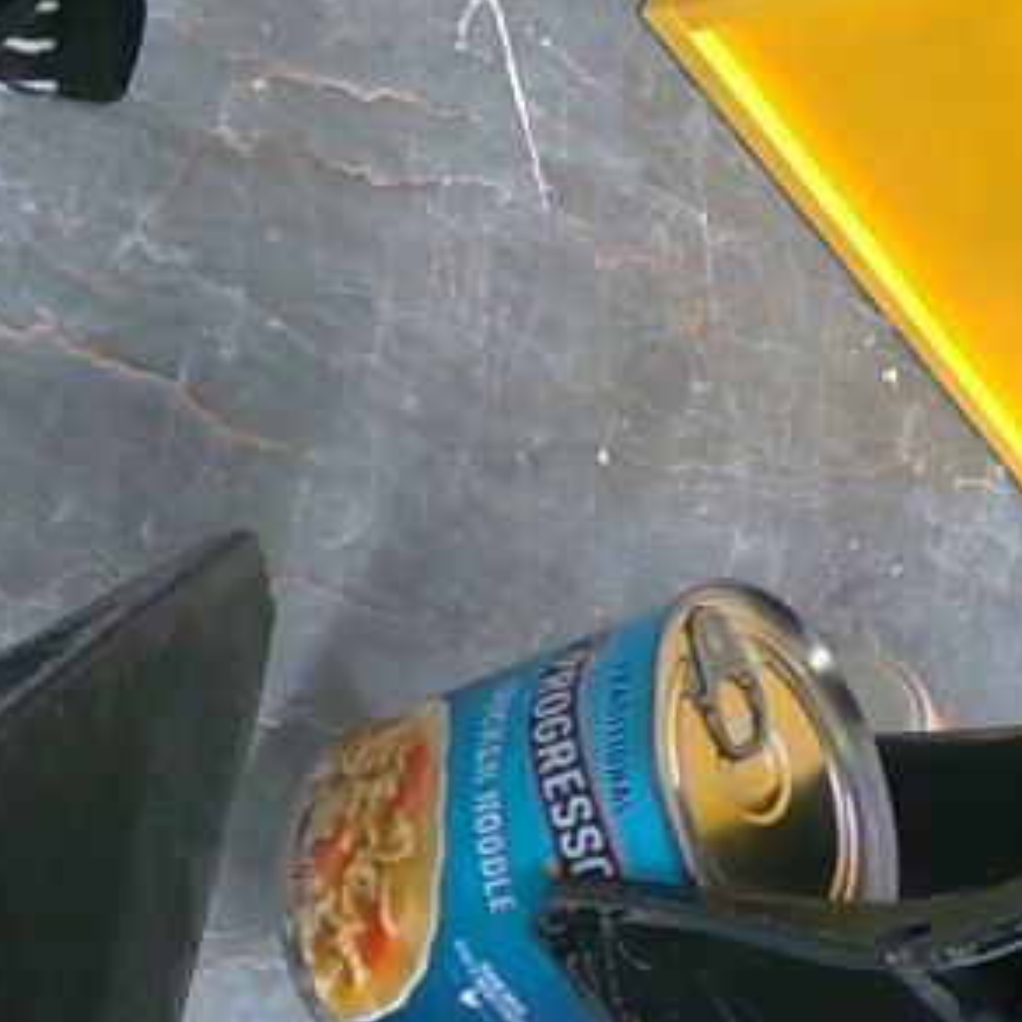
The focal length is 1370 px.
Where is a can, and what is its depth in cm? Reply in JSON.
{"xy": [687, 747], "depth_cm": 25.8}
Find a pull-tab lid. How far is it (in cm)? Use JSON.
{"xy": [771, 775], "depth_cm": 27.6}
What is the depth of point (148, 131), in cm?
31.4
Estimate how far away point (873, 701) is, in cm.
47.9
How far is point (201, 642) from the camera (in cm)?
12.7
